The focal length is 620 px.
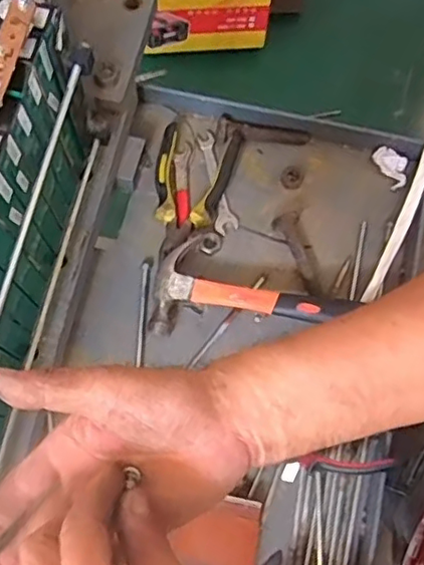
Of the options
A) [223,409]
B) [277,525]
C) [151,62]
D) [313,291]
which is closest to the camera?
[223,409]

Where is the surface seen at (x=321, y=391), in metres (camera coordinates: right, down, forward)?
(0.059, 0.061, 0.344)

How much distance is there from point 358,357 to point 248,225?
1.531 feet

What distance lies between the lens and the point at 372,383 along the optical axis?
34.6 centimetres

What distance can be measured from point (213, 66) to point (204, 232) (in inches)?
39.89

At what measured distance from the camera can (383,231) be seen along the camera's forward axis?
2.641ft

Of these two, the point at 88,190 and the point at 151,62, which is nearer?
the point at 88,190

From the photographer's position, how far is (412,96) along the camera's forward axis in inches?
67.31

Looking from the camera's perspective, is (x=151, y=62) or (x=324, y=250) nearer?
(x=324, y=250)

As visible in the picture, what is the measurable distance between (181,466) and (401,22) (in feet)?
5.520

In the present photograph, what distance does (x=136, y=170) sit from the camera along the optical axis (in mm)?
779

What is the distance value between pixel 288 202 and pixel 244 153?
0.088 metres

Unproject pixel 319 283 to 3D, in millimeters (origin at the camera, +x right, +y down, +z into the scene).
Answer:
(130, 2, 771)

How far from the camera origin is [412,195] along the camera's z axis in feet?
2.552

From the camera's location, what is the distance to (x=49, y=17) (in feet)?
1.704

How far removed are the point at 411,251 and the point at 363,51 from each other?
110.5 centimetres

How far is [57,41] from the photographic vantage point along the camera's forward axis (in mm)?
534

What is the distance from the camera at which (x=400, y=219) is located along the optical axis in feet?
2.549

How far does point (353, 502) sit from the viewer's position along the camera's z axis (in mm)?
695

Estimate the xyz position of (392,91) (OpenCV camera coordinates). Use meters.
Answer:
(0.477, -0.508, 1.708)

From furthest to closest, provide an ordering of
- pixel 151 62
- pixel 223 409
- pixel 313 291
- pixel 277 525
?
pixel 151 62
pixel 313 291
pixel 277 525
pixel 223 409

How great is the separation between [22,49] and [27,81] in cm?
2.7

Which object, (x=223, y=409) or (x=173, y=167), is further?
(x=173, y=167)
